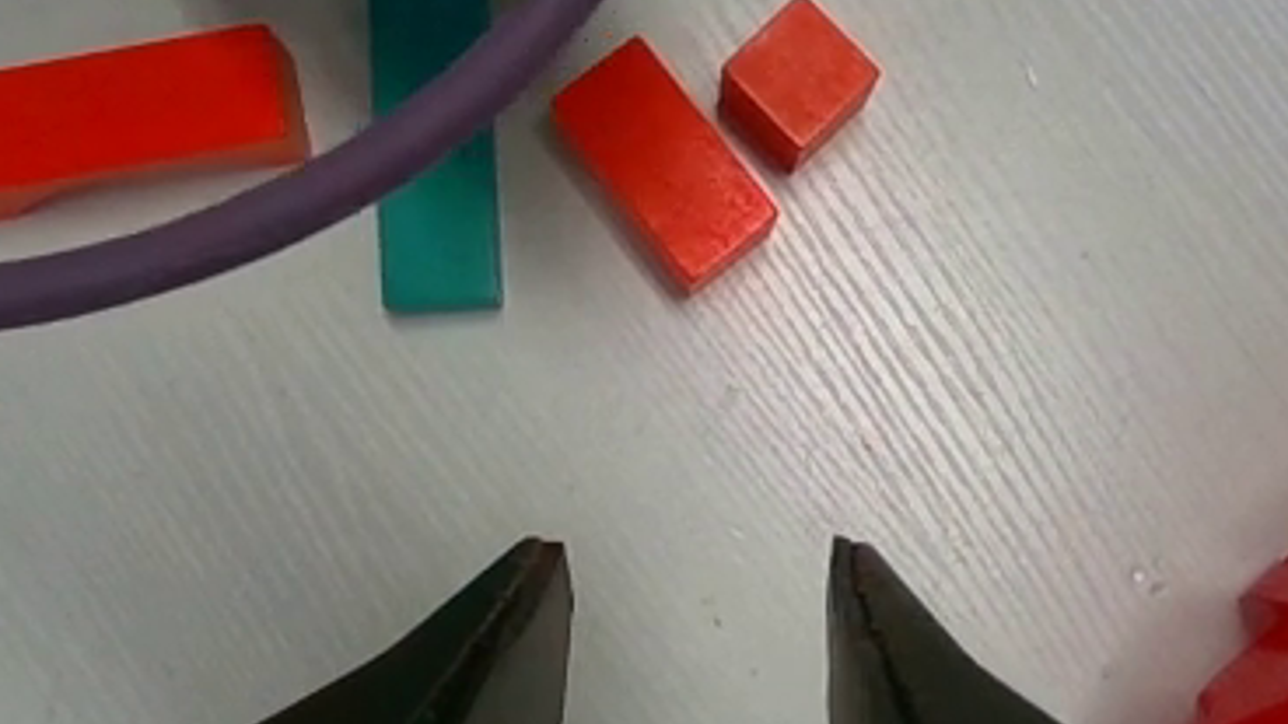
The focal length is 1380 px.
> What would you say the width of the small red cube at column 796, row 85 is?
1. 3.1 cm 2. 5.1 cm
1
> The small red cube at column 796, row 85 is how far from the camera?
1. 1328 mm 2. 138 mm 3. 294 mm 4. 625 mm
3
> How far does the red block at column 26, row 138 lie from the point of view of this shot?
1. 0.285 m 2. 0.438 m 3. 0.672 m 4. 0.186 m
1
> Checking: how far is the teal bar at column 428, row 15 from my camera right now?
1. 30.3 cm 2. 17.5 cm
1
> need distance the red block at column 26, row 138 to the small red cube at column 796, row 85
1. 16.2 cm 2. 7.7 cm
1
